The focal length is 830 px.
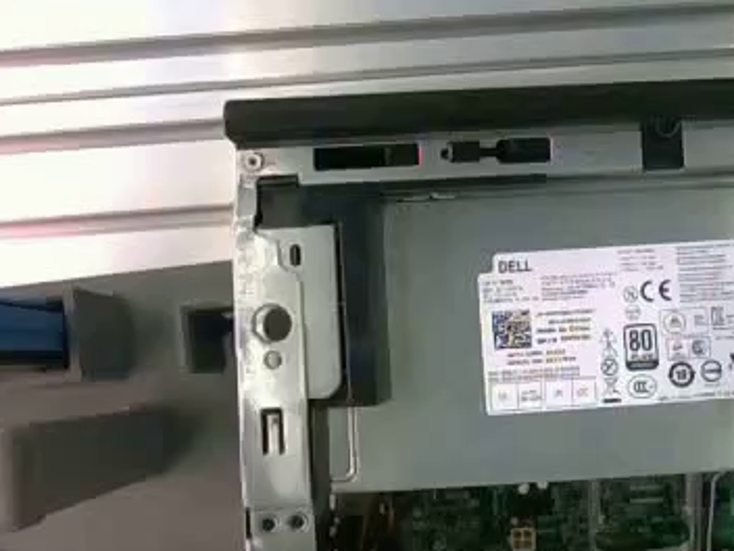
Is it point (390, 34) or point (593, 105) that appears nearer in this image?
point (593, 105)

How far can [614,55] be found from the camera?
382mm

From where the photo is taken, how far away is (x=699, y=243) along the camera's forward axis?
21.3 cm

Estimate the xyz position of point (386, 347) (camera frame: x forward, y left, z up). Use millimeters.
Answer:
(217, -5, -19)

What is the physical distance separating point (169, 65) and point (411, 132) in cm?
22.3

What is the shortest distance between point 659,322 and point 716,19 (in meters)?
0.230

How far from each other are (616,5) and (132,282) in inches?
10.13

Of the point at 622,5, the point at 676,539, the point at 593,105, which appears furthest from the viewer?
the point at 622,5

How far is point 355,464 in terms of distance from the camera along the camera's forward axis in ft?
0.711

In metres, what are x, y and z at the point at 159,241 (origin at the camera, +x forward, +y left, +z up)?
(0.395, 0.094, 0.015)

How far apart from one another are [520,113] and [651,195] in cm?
4.2

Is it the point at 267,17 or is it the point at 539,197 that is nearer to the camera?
the point at 539,197

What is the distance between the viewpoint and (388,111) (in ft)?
0.698

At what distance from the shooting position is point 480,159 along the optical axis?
0.212m

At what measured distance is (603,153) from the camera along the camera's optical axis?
8.22 inches

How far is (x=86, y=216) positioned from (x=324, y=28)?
13.9 cm

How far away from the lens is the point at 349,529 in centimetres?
24.1

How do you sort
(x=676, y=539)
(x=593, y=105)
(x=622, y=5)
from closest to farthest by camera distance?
(x=593, y=105), (x=676, y=539), (x=622, y=5)

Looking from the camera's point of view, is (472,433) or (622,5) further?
(622,5)

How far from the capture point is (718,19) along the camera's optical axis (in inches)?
14.91

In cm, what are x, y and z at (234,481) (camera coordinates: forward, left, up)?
(37.4, 5.8, -9.2)

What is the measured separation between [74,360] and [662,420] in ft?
0.780

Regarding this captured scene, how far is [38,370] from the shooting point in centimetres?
34.5
